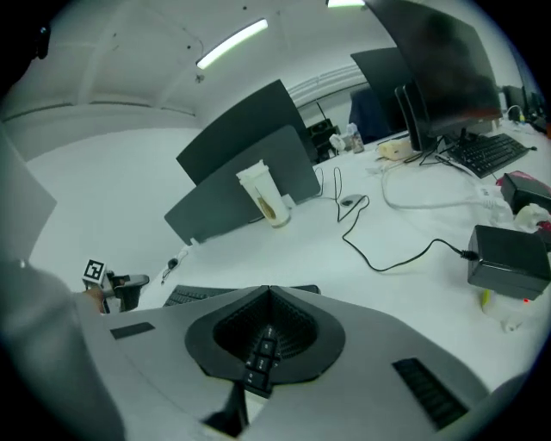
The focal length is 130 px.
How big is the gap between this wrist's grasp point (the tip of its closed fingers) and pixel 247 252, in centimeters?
27.8

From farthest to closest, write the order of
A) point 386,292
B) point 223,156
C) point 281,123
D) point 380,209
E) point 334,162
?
1. point 334,162
2. point 223,156
3. point 281,123
4. point 380,209
5. point 386,292

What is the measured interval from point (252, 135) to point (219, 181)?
0.790 feet

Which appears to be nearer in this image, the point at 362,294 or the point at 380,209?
the point at 362,294

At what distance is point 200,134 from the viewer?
0.491m

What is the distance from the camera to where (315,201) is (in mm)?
431

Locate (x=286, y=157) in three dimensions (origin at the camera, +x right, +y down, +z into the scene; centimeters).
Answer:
(3.9, -19.8, 38.5)

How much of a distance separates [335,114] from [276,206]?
3.862 metres

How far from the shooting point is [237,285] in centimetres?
27.2

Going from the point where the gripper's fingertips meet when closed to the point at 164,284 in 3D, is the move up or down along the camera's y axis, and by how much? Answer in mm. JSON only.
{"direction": "down", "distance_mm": 256}

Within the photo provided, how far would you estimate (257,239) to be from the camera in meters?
0.410

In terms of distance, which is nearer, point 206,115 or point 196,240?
point 196,240

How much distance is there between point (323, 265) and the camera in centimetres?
20.8

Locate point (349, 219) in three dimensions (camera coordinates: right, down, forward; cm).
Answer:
(17.0, -0.2, 26.7)

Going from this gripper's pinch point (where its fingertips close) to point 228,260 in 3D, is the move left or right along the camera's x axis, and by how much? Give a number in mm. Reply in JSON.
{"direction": "left", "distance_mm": 135}

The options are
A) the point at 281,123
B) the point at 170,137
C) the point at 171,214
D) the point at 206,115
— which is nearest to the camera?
the point at 281,123

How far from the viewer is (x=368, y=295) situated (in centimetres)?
13.1

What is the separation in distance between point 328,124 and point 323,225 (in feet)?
8.706

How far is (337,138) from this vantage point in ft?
2.637

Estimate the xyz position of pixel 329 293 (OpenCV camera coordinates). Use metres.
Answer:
(0.079, 0.104, 0.163)

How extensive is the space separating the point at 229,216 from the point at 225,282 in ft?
1.019

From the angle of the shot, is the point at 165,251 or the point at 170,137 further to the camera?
the point at 170,137

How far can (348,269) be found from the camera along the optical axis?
0.177m

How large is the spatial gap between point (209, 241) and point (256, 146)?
1.718ft

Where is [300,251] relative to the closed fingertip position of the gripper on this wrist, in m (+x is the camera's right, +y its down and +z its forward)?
(0.062, 0.014, 0.160)

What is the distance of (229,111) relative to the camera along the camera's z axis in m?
0.436

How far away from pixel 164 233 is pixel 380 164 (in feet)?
6.184
